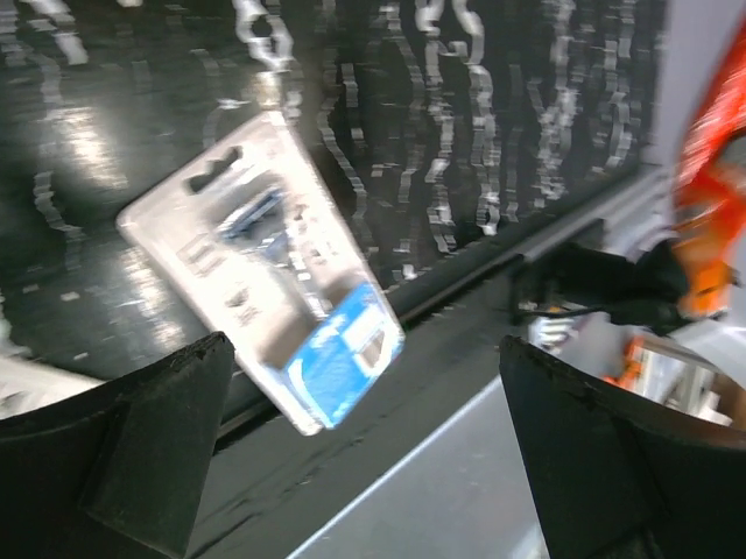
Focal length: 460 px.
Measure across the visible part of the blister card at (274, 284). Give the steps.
Physical span: about 10.3 cm
Edges: (214, 329), (348, 232)
Apparent span = sqrt((348 - 214)^2 + (329 - 232)^2) = 165 px
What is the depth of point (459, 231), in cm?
38.4
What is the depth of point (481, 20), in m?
0.339
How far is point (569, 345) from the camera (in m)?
0.591
